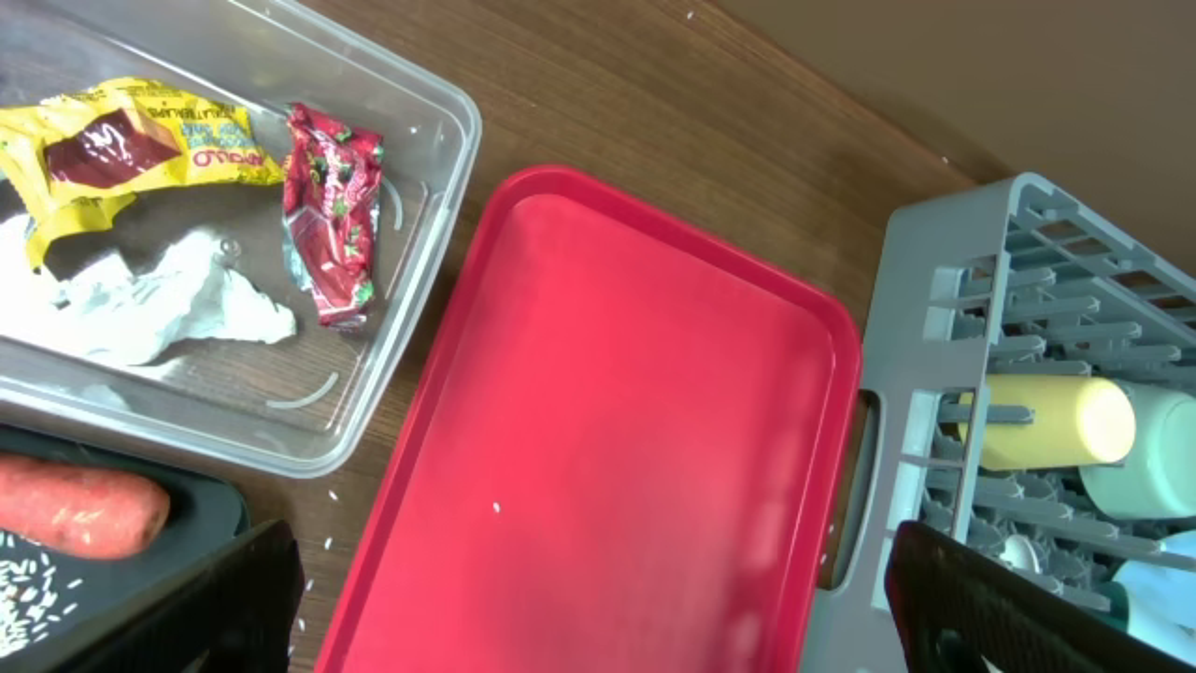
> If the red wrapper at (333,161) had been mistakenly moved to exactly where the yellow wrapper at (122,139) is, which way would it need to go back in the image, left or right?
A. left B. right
B. right
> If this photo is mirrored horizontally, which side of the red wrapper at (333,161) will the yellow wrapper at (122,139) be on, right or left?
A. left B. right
B. right
